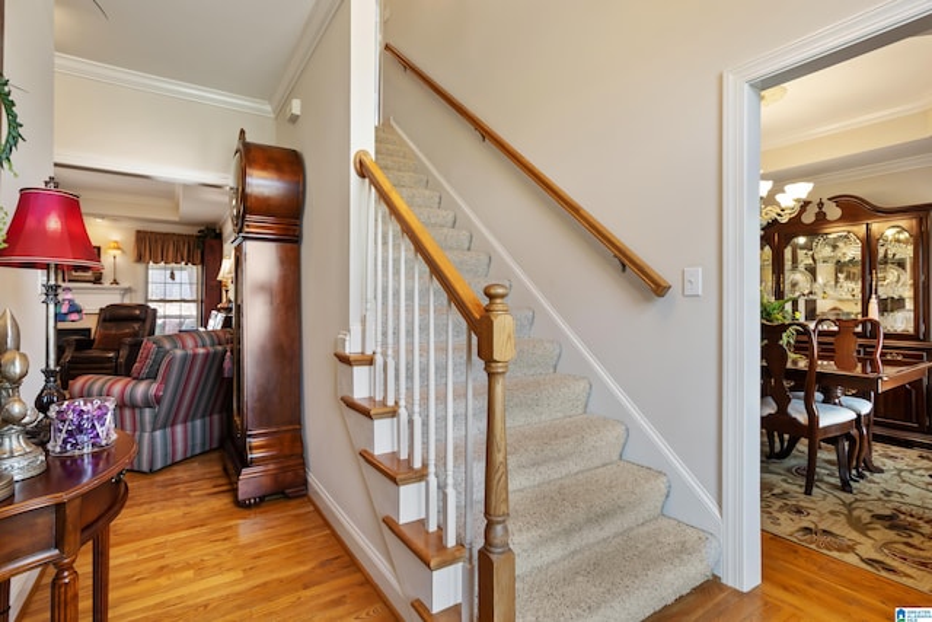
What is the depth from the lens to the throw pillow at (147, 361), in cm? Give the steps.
Opposite edges: (153, 338), (137, 379)
Actual span parallel to the image plane ≈ 31.7 cm
Span in pixels = √((153 - 137)² + (379 - 338)²) = 44 px
Focal length ≈ 450 px
Distance = focal length · actual span / span in pixels = 450 · 31.7 / 44 = 324.2 cm
